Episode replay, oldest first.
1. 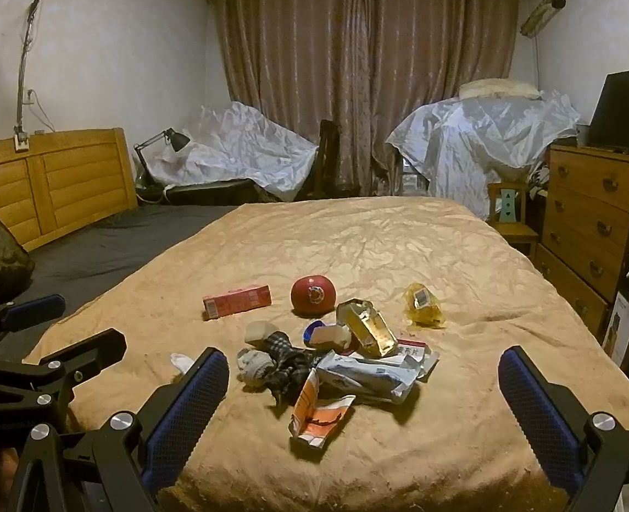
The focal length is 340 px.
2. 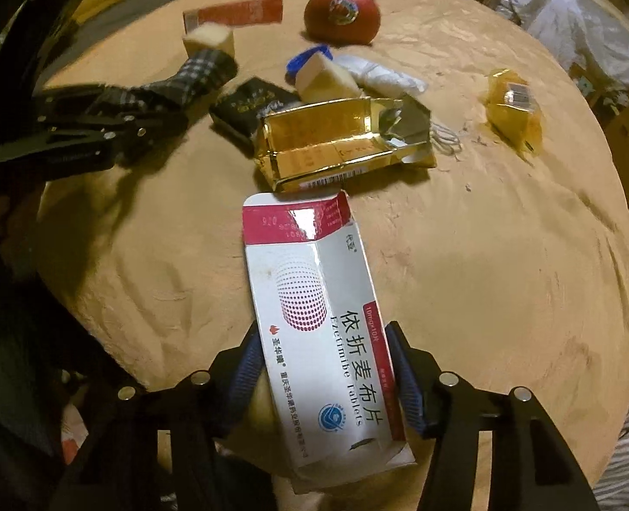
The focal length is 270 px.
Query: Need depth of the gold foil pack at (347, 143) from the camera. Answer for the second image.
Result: 14.3 cm
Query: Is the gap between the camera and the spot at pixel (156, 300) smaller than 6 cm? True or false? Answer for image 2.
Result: false
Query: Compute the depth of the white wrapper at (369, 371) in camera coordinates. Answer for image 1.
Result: 38.1 cm
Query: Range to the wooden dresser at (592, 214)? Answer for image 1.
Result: 106.5 cm
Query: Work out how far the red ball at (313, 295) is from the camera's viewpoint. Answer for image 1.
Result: 57.3 cm
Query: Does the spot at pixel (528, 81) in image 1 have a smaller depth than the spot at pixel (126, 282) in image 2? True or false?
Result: false
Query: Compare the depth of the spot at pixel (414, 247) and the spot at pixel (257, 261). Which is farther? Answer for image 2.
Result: the spot at pixel (414, 247)
